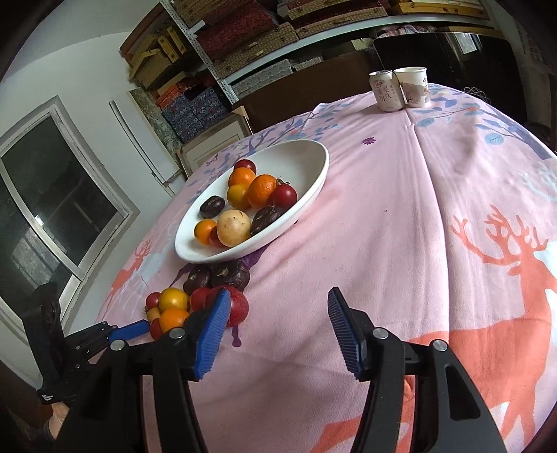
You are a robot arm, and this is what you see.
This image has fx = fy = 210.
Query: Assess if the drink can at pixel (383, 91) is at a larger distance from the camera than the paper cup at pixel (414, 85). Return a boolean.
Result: true
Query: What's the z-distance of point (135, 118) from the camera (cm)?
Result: 113.4
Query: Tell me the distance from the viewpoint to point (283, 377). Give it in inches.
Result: 4.9
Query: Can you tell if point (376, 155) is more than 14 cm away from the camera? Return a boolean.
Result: true
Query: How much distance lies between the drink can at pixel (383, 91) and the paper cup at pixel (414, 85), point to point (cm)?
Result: 7.2
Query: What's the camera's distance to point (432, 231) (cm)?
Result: 14.6
